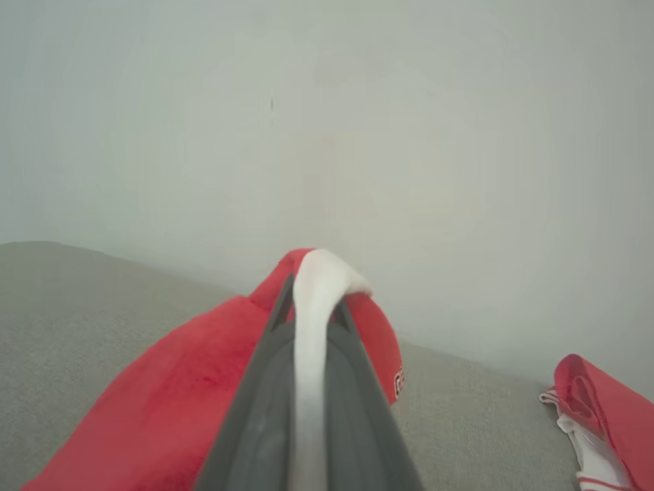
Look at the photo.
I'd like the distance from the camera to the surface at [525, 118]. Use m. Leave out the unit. 0.415
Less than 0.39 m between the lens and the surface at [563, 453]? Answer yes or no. Yes.
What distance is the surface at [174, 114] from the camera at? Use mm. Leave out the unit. 565
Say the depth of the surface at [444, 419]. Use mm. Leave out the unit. 271
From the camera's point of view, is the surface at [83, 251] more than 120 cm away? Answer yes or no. No.
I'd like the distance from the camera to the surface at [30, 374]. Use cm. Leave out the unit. 25.5
